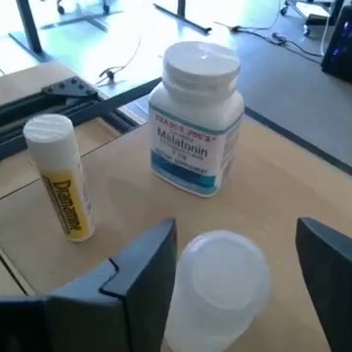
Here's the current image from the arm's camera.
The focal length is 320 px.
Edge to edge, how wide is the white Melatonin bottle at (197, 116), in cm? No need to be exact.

5 cm

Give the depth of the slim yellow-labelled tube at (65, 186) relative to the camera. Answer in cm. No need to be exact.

14 cm

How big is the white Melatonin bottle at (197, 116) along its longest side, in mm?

88 mm

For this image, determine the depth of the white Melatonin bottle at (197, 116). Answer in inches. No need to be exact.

6 in

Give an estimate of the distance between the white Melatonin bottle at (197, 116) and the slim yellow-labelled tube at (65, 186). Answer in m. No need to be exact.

0.07 m

